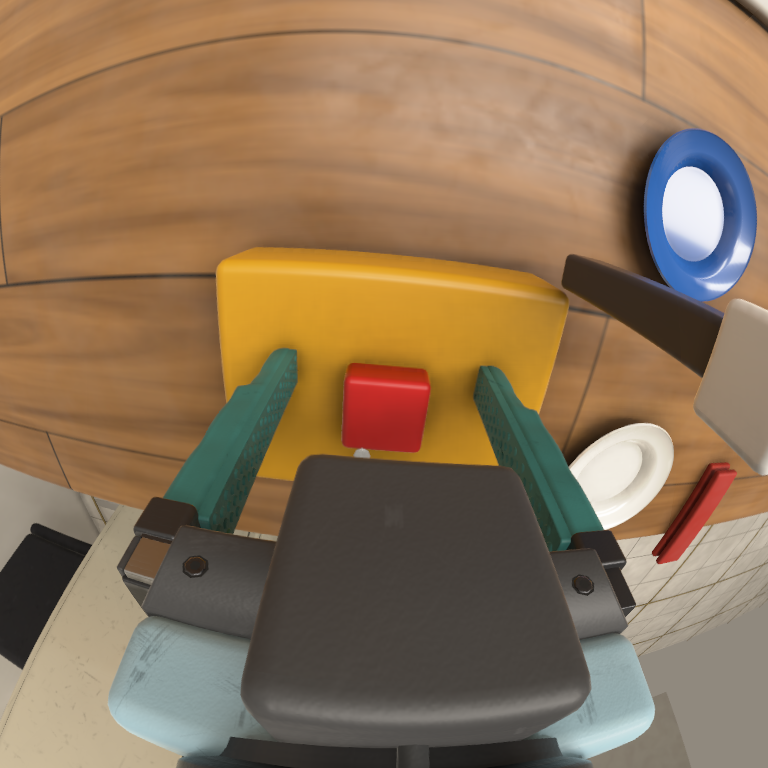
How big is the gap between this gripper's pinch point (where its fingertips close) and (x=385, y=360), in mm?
6

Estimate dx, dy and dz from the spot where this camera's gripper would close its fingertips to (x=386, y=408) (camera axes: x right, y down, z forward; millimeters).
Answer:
(-1, 15, -12)

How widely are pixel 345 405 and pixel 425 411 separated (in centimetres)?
3.4

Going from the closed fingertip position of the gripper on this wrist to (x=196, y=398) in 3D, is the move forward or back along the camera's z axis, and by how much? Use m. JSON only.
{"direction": "forward", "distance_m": 0.065}

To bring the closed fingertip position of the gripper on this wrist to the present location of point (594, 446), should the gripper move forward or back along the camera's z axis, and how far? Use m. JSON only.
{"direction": "forward", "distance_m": 0.059}

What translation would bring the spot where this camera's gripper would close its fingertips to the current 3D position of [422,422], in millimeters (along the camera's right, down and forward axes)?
(15, 21, -8)

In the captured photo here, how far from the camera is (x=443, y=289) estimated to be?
15.1cm

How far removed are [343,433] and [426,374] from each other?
4.4 centimetres

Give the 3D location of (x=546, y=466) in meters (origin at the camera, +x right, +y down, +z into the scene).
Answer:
(0.047, 0.024, 0.102)

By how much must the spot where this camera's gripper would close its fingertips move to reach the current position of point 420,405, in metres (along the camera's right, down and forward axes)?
(0.014, 0.014, -0.013)

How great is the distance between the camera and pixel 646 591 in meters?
1.712

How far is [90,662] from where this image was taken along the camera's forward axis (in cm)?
25.8

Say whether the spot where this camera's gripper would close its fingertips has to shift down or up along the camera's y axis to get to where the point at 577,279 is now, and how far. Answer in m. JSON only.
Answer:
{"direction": "up", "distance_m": 0.036}

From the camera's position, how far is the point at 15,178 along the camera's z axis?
0.152 m

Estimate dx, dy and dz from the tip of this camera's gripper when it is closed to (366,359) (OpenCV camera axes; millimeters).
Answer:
(-9, -6, -3)

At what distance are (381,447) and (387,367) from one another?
0.116 feet

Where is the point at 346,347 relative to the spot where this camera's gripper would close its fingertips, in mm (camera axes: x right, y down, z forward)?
(-18, -11, -6)

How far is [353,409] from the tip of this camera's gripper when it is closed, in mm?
24

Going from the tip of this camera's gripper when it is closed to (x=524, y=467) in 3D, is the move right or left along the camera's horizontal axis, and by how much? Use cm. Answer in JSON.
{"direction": "right", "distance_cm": 4.0}

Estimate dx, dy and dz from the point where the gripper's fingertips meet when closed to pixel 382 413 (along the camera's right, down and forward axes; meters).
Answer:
(-0.002, 0.017, -0.011)
